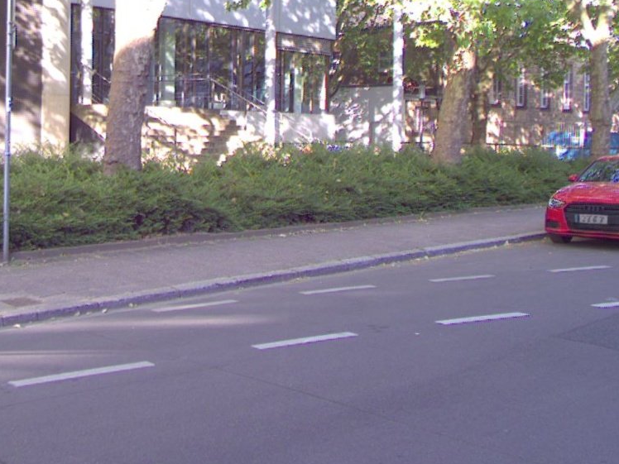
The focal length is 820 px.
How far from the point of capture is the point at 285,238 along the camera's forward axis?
12.1 metres

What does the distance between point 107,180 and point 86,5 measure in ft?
36.4

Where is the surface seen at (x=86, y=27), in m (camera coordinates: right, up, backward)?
(-5.66, 5.04, -20.29)

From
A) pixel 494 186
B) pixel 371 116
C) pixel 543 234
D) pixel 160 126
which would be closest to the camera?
pixel 543 234

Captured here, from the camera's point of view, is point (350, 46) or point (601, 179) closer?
point (601, 179)

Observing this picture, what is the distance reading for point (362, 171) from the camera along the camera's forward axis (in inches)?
609

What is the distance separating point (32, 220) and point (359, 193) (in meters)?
6.84

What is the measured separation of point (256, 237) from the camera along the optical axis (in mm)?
11979

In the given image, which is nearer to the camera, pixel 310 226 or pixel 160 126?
pixel 310 226

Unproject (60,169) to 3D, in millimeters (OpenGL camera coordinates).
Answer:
(-3446, 811, -11130)

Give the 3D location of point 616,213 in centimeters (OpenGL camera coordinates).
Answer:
(436, 32, -1347)

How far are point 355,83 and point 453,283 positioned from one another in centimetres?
3692

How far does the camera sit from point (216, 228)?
39.0 feet

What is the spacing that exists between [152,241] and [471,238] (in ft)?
16.9

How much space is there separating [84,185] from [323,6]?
25538 mm

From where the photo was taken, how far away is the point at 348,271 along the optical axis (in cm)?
1043

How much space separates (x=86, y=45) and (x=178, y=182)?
1035cm

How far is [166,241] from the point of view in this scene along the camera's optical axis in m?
10.9

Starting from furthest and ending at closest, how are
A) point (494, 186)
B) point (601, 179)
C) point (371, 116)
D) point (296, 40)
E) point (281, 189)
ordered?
point (371, 116), point (296, 40), point (494, 186), point (601, 179), point (281, 189)

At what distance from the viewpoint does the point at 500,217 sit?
16389 millimetres

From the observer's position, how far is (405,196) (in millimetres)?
15718

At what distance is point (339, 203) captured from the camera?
14.3m

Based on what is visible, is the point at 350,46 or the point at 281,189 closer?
the point at 281,189
